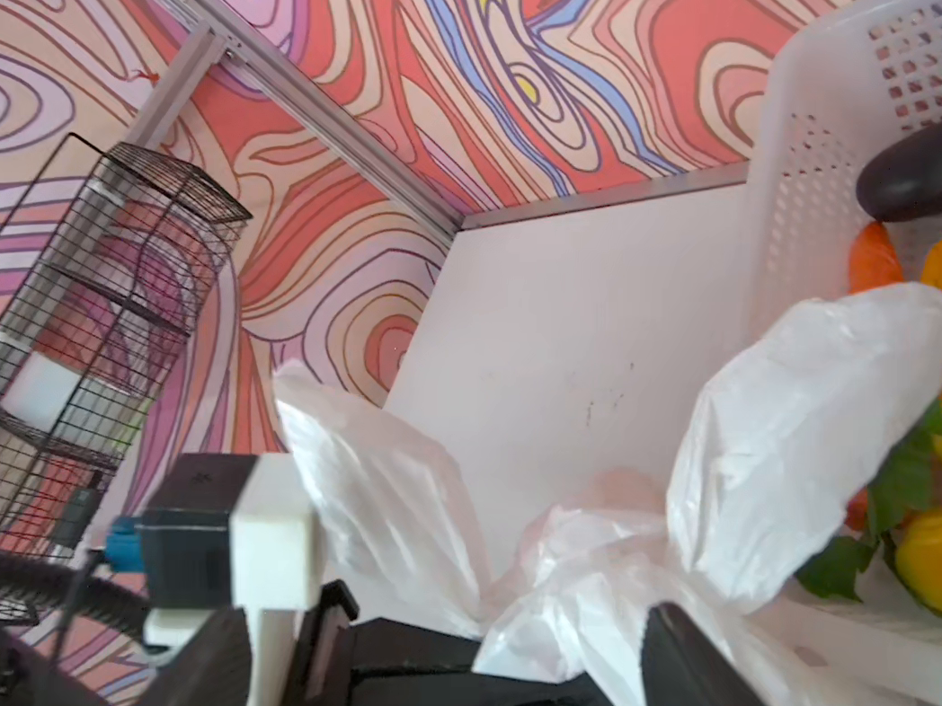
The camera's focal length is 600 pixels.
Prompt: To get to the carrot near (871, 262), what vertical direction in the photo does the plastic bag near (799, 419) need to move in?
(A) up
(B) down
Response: A

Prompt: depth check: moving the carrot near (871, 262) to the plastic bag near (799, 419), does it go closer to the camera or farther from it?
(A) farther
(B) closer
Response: B

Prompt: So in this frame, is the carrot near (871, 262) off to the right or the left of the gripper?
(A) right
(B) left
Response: A

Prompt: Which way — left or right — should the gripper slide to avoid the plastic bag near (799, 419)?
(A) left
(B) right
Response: A

